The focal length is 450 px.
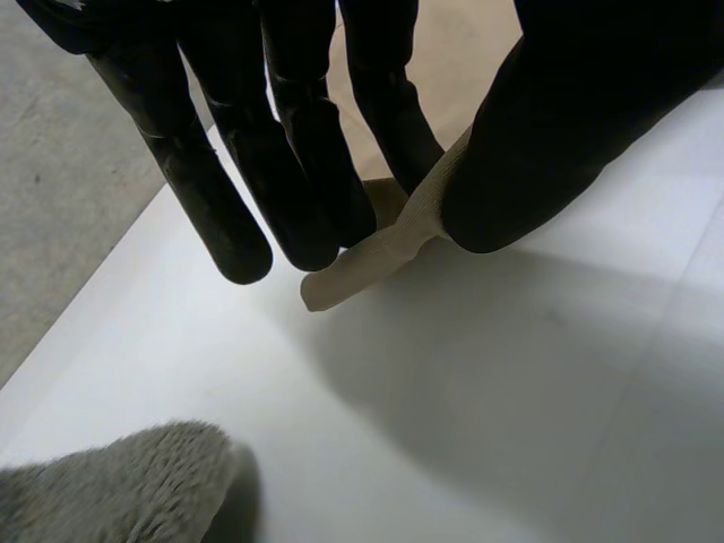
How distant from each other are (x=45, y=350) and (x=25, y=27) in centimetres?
32.2

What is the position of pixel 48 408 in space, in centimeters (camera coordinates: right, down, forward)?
(-25.8, 11.0, 36.1)

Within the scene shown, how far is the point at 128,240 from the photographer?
49.2 centimetres

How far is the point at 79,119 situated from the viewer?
47.3 cm

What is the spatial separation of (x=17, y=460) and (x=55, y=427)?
0.054 m

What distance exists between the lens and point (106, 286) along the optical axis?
445 mm

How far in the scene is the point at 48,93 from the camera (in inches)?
17.79

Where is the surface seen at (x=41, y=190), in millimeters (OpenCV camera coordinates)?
(-341, -90, 466)

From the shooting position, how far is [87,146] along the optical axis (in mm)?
482

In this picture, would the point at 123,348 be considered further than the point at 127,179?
No

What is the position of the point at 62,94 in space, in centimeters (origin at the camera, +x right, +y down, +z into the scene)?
(-31.4, -18.9, 46.0)

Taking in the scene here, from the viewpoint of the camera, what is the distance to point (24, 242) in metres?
0.468

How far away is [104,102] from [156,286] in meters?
0.266

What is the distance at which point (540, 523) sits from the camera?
0.328ft

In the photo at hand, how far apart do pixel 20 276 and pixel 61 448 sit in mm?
263

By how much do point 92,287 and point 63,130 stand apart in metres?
0.169

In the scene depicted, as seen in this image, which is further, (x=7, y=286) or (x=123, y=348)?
(x=7, y=286)

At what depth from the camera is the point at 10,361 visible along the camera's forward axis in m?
0.483

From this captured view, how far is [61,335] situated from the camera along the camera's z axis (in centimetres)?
45.0

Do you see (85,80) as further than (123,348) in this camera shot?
Yes

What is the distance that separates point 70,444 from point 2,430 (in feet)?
0.588
